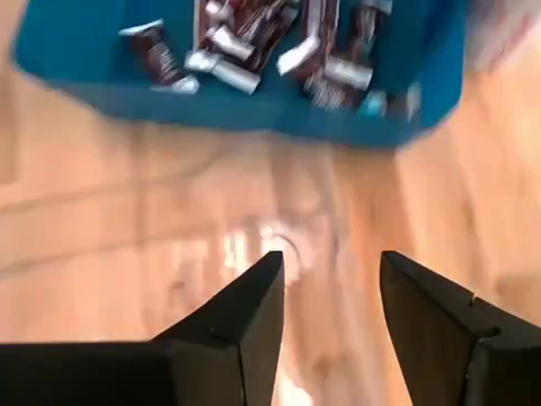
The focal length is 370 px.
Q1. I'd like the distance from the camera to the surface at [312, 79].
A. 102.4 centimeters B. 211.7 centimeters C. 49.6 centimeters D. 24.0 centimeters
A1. D. 24.0 centimeters

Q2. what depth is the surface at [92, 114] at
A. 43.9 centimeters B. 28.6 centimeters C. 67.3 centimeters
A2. B. 28.6 centimeters

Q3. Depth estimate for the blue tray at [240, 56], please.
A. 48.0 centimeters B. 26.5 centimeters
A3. B. 26.5 centimeters

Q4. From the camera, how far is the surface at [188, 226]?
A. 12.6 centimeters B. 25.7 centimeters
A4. B. 25.7 centimeters

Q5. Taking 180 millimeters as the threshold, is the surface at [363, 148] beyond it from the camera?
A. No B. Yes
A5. B. Yes

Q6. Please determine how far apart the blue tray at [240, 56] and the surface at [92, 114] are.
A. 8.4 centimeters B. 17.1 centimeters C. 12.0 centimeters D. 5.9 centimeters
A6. C. 12.0 centimeters

